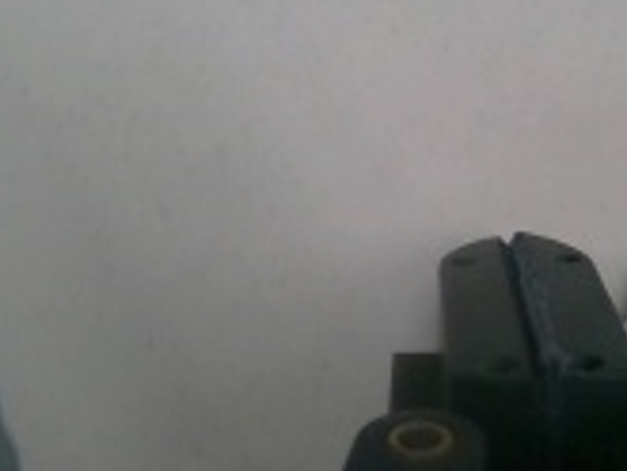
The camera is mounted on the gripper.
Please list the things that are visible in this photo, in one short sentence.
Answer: The photo shows a dark gripper with two jaws, a plain pale grey surface, and small portions of unidentified dark objects at the left and right edges.
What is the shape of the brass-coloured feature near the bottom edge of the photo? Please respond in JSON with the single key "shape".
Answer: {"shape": "ring"}
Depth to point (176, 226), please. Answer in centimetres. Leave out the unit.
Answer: 12.2
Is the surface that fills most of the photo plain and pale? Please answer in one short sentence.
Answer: Yes, the surface is plain and pale grey.
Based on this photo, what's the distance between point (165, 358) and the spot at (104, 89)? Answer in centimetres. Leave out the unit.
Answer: 4.2
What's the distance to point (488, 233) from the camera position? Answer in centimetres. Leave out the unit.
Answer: 11.3
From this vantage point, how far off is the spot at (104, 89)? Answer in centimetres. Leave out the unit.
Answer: 12.9
